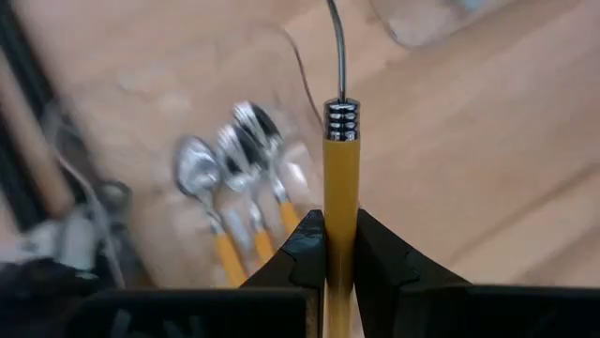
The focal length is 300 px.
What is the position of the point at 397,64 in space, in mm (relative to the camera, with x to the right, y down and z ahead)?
(98, -111, 311)

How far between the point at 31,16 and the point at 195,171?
248 mm

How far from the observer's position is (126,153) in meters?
0.303

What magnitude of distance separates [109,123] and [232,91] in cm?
13.0

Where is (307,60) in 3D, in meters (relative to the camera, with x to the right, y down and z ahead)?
(0.005, -0.115, 0.314)

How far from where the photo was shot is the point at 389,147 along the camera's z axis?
301 millimetres

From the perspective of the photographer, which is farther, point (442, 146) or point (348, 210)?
point (442, 146)

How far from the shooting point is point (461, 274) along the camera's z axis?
0.936ft

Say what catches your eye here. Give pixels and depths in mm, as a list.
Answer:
- orange-handled spoon [340, 178]: 83 mm

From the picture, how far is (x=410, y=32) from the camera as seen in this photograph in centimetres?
31.5

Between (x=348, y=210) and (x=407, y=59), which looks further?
(x=407, y=59)

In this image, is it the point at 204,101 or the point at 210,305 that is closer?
the point at 210,305

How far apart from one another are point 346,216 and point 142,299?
0.196ft

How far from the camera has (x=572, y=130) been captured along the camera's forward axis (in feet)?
0.981

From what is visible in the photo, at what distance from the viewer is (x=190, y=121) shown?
308mm

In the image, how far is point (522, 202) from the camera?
0.292 metres

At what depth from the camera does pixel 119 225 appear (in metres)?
0.284

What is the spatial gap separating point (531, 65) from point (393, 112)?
151 millimetres
